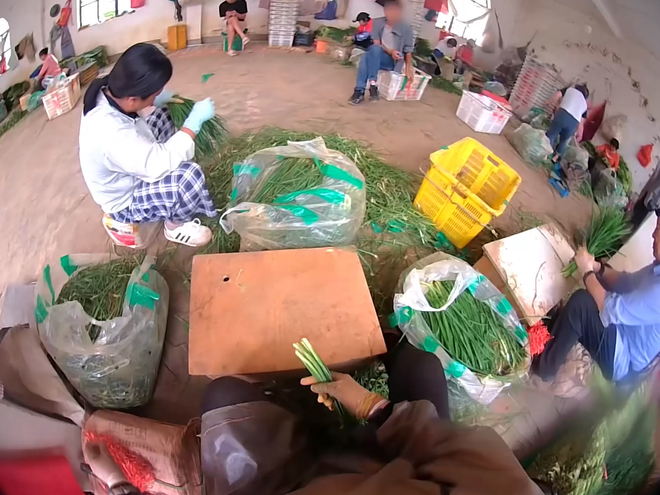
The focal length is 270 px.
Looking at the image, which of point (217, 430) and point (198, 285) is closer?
point (217, 430)

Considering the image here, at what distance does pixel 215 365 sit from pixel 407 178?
157.5cm

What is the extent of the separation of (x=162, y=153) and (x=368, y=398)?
0.91 meters

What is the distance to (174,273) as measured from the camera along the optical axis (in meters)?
1.03

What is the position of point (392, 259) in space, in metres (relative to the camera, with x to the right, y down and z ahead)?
(0.303, 0.061, 1.298)

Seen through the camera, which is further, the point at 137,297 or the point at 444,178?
the point at 444,178

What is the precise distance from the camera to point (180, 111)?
1.00m

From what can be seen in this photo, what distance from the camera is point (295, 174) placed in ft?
3.49

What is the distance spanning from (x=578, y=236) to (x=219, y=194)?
2.90 meters

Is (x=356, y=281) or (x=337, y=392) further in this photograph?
(x=356, y=281)

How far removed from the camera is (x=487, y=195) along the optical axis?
1.74m

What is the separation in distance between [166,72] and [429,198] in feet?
4.38

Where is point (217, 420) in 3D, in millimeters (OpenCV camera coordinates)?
(-195, 307, 381)

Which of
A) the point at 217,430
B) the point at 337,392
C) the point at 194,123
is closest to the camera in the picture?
the point at 217,430

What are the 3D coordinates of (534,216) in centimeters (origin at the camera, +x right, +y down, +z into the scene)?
(181.0, -24.2, 191.2)

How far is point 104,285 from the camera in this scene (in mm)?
701

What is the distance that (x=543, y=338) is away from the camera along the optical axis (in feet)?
2.61

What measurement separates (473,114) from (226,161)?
2944mm

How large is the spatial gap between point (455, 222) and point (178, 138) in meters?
1.33

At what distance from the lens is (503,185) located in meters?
1.61

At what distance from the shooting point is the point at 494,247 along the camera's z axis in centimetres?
100.0

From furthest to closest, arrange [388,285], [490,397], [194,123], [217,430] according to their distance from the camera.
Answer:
[388,285], [194,123], [490,397], [217,430]

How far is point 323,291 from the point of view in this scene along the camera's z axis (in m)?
0.78
